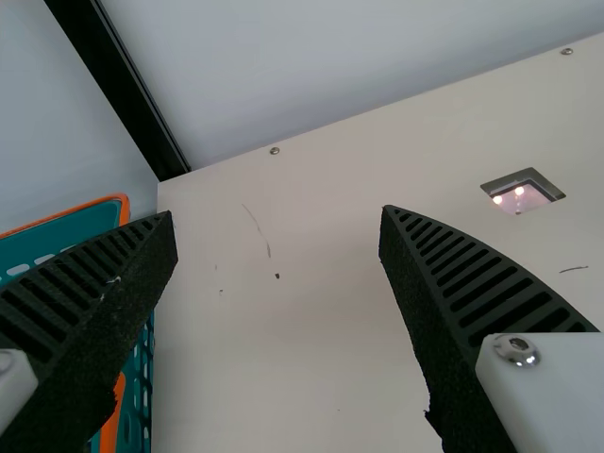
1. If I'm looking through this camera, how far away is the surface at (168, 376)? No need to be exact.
32 cm
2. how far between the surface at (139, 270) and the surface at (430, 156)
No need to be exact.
40 cm
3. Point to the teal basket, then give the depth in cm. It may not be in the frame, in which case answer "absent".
(145, 367), 32 cm
